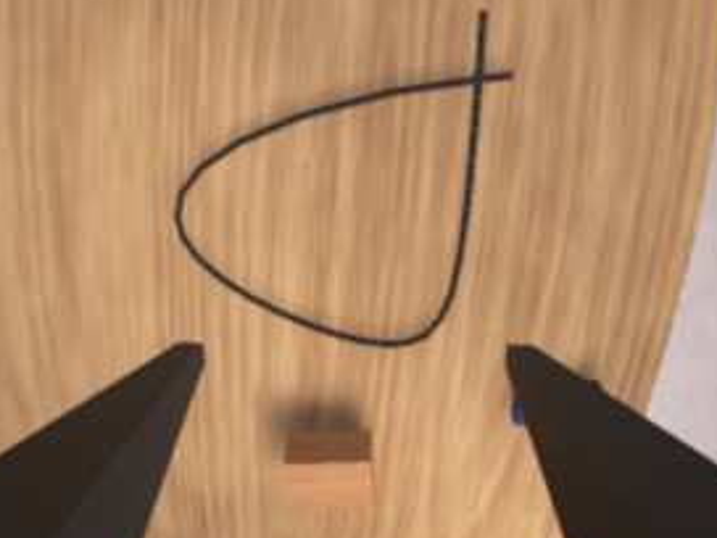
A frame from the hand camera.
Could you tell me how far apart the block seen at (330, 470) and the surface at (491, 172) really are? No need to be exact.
About 17 cm, straight-line.
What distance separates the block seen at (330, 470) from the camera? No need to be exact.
It's about 30 cm away.
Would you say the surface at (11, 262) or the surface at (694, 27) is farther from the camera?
The surface at (11, 262) is deeper.
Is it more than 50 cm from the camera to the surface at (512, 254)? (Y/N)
N
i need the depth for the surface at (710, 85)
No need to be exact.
Around 25 cm.
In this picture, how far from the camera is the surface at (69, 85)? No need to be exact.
It's about 26 cm away.
